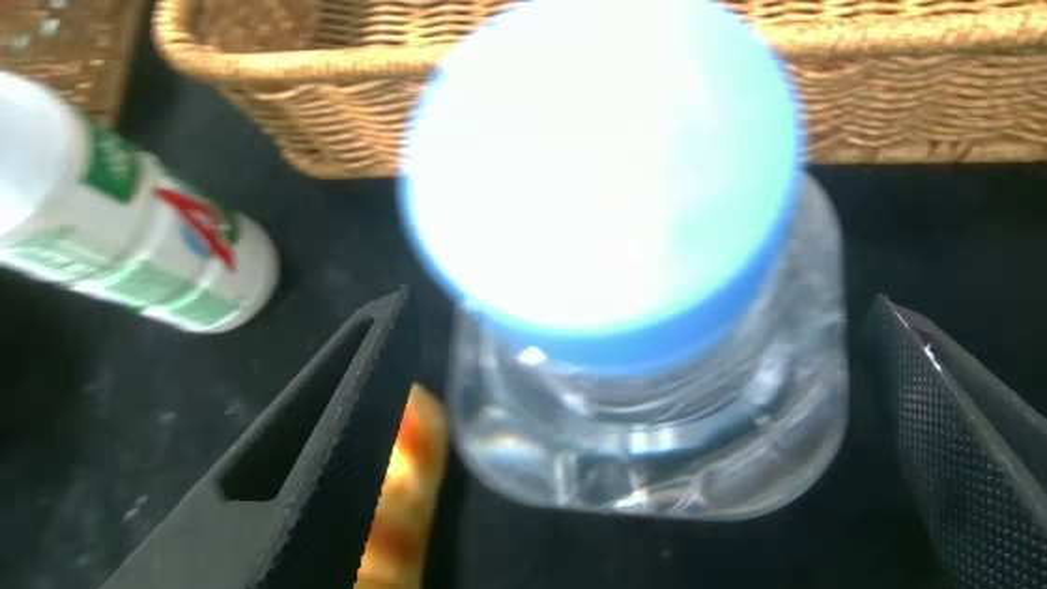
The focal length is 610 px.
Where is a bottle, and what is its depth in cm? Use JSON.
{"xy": [114, 232], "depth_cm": 18.0}
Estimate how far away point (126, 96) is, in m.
0.288
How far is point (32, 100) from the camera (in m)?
0.161
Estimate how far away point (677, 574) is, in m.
0.194
